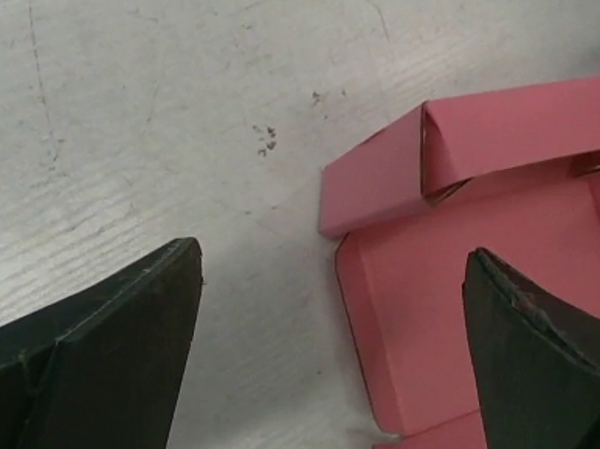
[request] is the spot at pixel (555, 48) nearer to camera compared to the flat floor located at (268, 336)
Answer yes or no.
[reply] no
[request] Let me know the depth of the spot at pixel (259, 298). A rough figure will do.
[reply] 22 cm
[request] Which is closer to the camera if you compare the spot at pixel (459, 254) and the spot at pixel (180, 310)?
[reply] the spot at pixel (180, 310)
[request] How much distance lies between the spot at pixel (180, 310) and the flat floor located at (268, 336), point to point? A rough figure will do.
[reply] 8 cm
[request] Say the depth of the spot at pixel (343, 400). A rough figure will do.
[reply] 22 cm
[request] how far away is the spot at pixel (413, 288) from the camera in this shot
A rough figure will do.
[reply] 23 cm
